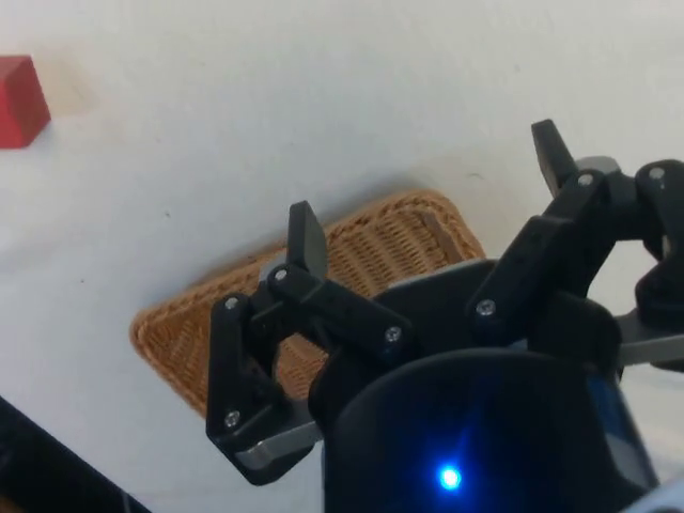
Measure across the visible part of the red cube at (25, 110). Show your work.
True size ≈ 6.5 cm
Edge pixels: (25, 56), (25, 146)
Size in pixels = 146 - 56 = 90 px
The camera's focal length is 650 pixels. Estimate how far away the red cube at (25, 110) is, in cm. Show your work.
Depth = focal length * true size / size in pixels = 650 * 6.5 / 90 = 46.9 cm
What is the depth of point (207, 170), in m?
0.520
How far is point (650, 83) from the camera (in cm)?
48.1
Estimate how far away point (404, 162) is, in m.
0.518
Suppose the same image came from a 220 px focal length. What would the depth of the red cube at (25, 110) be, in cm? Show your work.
Depth = focal length * true size / size in pixels = 220 * 6.5 / 90 = 15.9 cm
